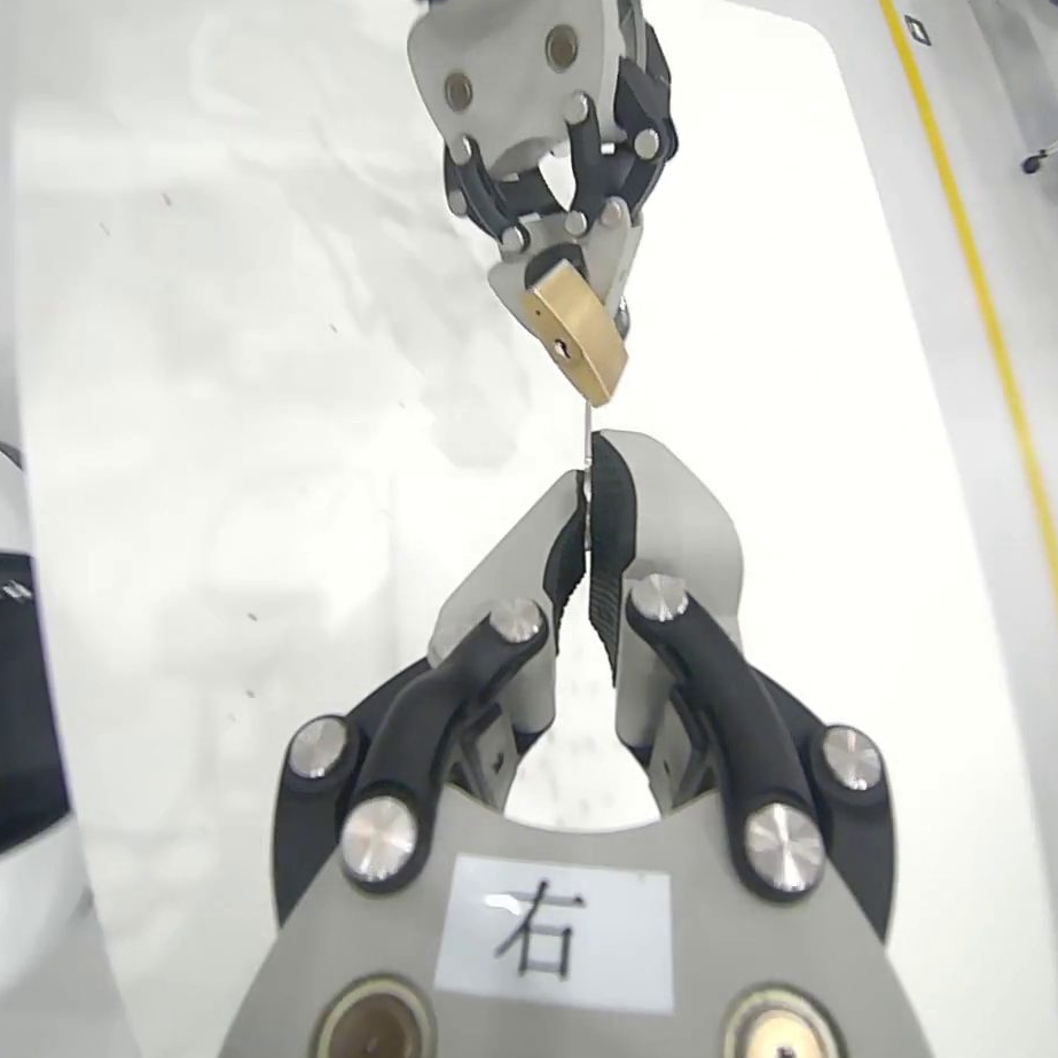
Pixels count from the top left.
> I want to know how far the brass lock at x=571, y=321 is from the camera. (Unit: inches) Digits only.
7
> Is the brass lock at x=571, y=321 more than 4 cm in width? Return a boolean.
false
